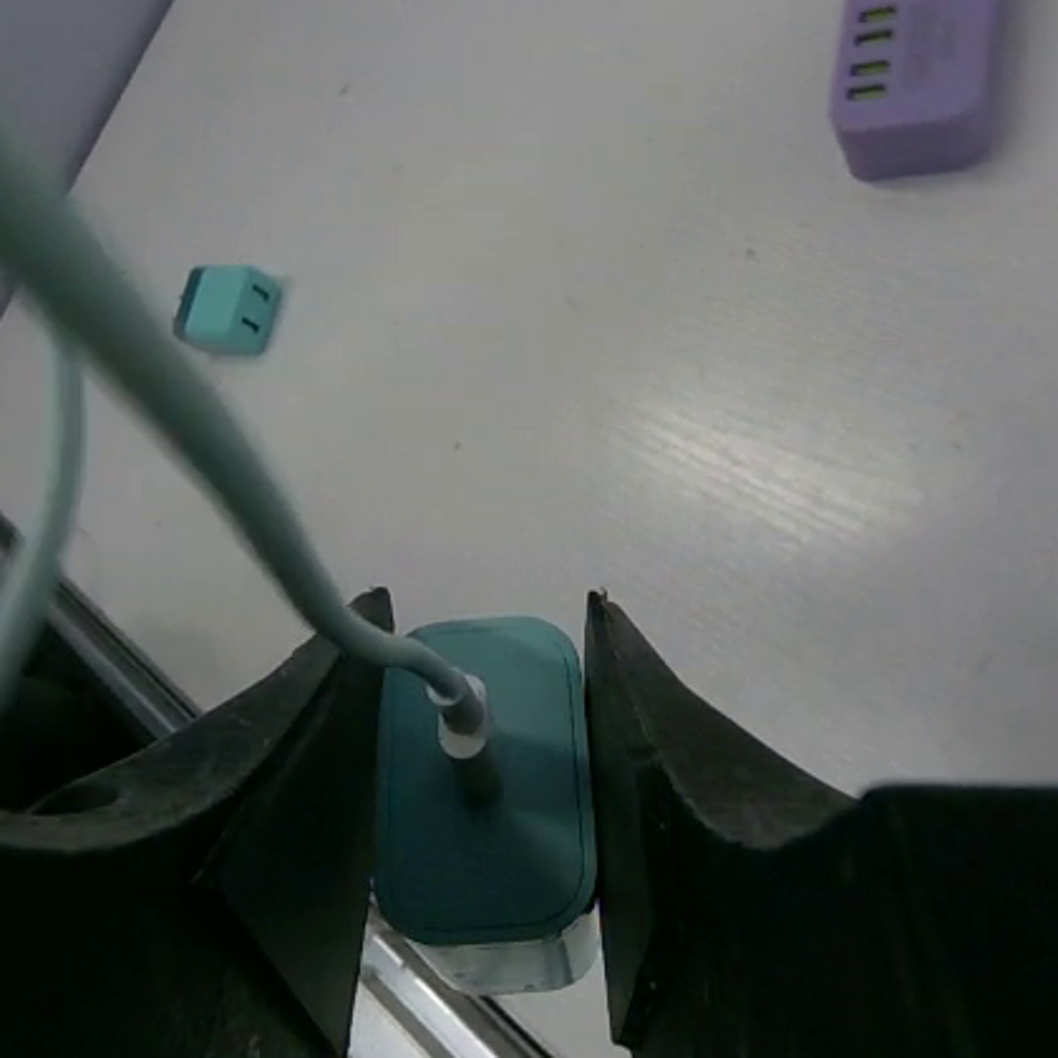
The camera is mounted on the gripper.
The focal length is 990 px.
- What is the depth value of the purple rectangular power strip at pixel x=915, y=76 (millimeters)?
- 327 mm
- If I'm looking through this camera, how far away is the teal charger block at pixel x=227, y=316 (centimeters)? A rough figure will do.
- 50 cm
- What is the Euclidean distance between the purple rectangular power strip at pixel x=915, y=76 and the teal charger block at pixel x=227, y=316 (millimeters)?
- 329 mm
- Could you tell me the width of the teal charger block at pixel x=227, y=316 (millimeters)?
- 51 mm
